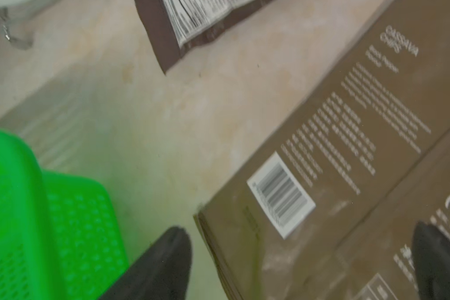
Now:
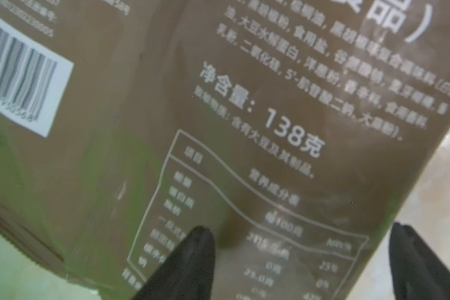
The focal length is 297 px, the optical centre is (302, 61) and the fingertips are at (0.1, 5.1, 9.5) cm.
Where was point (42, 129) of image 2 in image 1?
[283, 233]
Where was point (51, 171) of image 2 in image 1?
[280, 261]
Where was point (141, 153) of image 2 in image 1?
[350, 279]
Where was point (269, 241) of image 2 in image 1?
out of view
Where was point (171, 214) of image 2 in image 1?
out of view
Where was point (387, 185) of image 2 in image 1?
out of view
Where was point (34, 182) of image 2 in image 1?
[266, 263]
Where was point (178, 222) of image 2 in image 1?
out of view
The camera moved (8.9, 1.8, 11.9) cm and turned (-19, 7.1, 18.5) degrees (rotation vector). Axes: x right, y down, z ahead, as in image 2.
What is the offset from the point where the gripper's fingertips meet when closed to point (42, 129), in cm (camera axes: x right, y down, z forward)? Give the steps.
In image 1: (283, 233)
Lens distortion: small
Corrected for the turn = (283, 233) rotated by (19, -7.1, -18.5) degrees = (285, 124)
Shift in x = 285 - 42 = 243 px
Pixels from centre = 285 - 302 = -17 px
Depth = (focal length · move right - pixels from centre · move ahead) / shift = (297 · 8.9 - (-17) · 11.9) / 243 = (2643.3 - (-202.3)) / 243 = 2845.6 / 243 = 11.7 cm
Right of the camera ≈ -10.3 cm
Down from the camera ≈ 2.5 cm
From the fingertips = (right, down, depth) - fingertips = (-10.3, 2.5, 11.7) - (0.1, 5.1, 9.5) = (-10.4, -2.6, 2.2) cm
Between the fingers? no
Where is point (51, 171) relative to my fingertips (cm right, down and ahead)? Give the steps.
In image 1: (280, 261)
Lens distortion: small
Corrected for the turn = (280, 261) rotated by (19, -7.1, -18.5) degrees = (290, 145)
Shift in x = 290 - 51 = 239 px
Pixels from centre = 290 - 302 = -12 px
Depth = (focal length · move right - pixels from centre · move ahead) / shift = (297 · 8.9 - (-12) · 11.9) / 239 = (2643.3 - (-142.8)) / 239 = 2786.1 / 239 = 11.7 cm
Right of the camera ≈ -9.9 cm
Down from the camera ≈ 3.9 cm
From the fingertips = (right, down, depth) - fingertips = (-9.9, 3.9, 11.7) - (0.1, 5.1, 9.5) = (-10.0, -1.2, 2.2) cm
Between the fingers? no
